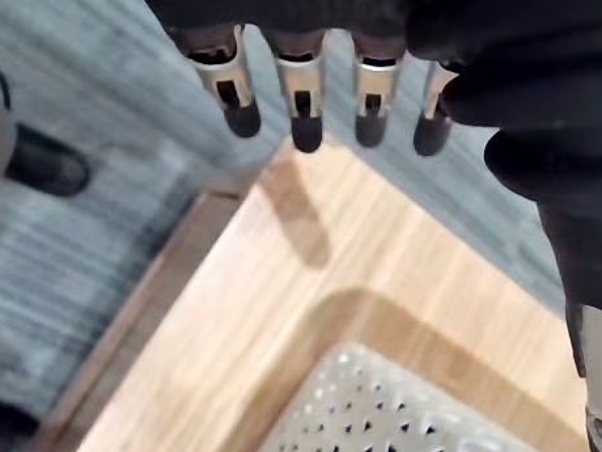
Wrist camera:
Question: depth from camera for pixel (107,156)
Measure in millimetres. Answer in JSON.
Answer: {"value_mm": 553}

Question: Between pixel (143,232) and pixel (186,77), what's the distance, in millimetres? Answer in JSON.
Answer: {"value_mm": 225}

Question: What's the distance from my viewpoint to pixel (589,243), in millimetres? Answer in JSON.
Answer: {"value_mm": 59}

Question: Please tell me whether pixel (454,199) or pixel (55,401) is farther from the camera. Answer in JSON.
Answer: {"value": "pixel (454,199)"}

Question: Compute the depth of pixel (143,232) in camera coordinates. Measure in millimetres. Answer in JSON.
Answer: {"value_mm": 571}

Question: Can you tell how far pixel (193,181) is from the camera, in millimetres? Answer in JSON.
Answer: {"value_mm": 585}

